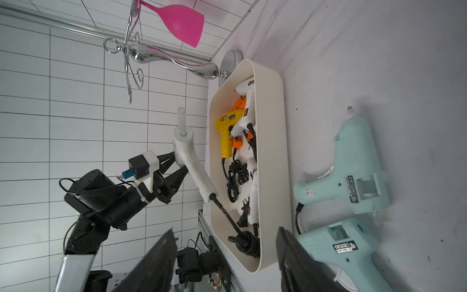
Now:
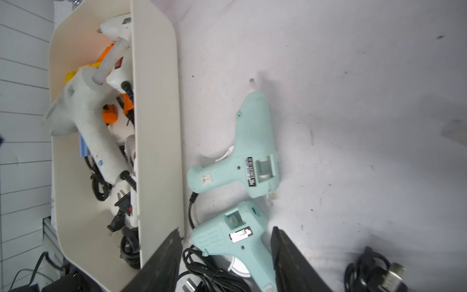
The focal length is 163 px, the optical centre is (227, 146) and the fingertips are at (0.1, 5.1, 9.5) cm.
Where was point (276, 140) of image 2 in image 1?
[383, 160]
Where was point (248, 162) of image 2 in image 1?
[349, 180]
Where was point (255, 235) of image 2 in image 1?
[361, 251]
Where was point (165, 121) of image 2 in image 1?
[275, 146]
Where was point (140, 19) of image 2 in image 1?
[259, 79]
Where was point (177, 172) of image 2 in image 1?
[285, 185]
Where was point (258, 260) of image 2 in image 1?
[365, 276]
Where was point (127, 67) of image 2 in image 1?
[251, 114]
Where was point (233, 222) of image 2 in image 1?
[338, 235]
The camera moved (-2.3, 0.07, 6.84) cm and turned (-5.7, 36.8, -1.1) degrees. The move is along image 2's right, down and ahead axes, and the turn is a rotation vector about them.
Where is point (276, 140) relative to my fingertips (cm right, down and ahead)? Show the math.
Same point in image 1: (383, 160)
Lens distortion: small
Without the rotation = (383, 160) rotated by (5.7, -36.8, 1.1) degrees = (247, 143)
Parallax in x = 247 − 276 = -29 px
Pixels from centre = 247 − 227 = 20 px
Depth = (focal length × move right − pixels from centre × move ahead) / parallax = (163 × (-2.3) − 20 × 6.84) / (-29) = (-374.9 − 136.8) / (-29) = -511.7 / (-29) = 17.6 cm
Right of the camera = (x − centre x) × depth / focal length = (276 − 227) × 17.6 / 163 = 5.3 cm
Down from the camera = (y − centre y) × depth / focal length = (140 − 146) × 17.6 / 163 = -0.6 cm
Offset = (right, down, depth) − fingertips = (5.3, -0.6, 17.6) − (0.1, 5.1, 9.5) = (5.2, -5.7, 8.1) cm
Between the fingers? no
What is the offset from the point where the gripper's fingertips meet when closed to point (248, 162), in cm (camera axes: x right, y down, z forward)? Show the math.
Same point in image 1: (349, 180)
Lens distortion: small
Without the rotation = (349, 180) rotated by (5.7, -36.8, 1.1) degrees = (226, 159)
Parallax in x = 226 − 248 = -22 px
Pixels from centre = 226 − 227 = -1 px
Depth = (focal length × move right − pixels from centre × move ahead) / parallax = (163 × (-2.3) − (-1) × 6.84) / (-22) = (-374.9 − (-6.84)) / (-22) = -368.06 / (-22) = 16.7 cm
Right of the camera = (x − centre x) × depth / focal length = (248 − 227) × 16.7 / 163 = 2.2 cm
Down from the camera = (y − centre y) × depth / focal length = (162 − 146) × 16.7 / 163 = 1.6 cm
Offset = (right, down, depth) − fingertips = (2.2, 1.6, 16.7) − (0.1, 5.1, 9.5) = (2.1, -3.5, 7.2) cm
Between the fingers? no
